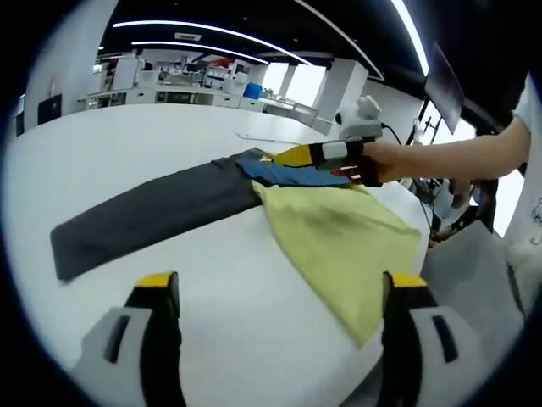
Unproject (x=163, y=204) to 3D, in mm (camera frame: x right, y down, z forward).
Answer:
(-155, 7, 204)

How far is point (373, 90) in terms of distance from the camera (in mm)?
4217

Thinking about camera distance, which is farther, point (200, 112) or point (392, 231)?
point (200, 112)

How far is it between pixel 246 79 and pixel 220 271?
9.047 ft

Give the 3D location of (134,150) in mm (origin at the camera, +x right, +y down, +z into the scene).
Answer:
(-317, -107, 286)

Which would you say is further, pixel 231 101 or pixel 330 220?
pixel 231 101

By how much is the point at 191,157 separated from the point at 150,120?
34.4 cm

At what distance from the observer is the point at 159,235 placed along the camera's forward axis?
0.167 m

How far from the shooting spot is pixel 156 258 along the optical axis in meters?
0.145

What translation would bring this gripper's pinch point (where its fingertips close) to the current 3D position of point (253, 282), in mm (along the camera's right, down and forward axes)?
(-23, 34, 43)

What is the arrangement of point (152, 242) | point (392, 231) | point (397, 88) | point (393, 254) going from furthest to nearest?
1. point (397, 88)
2. point (392, 231)
3. point (393, 254)
4. point (152, 242)

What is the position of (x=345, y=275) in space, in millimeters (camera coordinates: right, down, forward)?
(84, 97, 201)

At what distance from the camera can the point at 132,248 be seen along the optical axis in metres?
0.138

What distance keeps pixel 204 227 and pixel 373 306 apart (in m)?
0.232

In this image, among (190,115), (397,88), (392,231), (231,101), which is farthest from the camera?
(397,88)

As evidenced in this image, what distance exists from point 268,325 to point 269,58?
8088 millimetres

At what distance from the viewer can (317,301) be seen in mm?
167

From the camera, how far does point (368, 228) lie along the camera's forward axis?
309 millimetres

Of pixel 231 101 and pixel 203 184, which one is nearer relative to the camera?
pixel 203 184

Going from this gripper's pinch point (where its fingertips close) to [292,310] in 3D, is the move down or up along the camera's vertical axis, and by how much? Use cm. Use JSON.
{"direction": "down", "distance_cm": 5.9}

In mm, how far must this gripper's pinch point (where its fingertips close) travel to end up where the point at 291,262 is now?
85

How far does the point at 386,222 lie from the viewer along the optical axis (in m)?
0.352

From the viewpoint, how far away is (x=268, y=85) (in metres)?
6.206

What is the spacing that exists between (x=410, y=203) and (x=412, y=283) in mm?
700

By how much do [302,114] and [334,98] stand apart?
1990 millimetres

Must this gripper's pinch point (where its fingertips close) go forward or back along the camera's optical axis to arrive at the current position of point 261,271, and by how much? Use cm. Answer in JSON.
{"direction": "forward", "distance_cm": 5.6}

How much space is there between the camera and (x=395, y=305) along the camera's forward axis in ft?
0.211
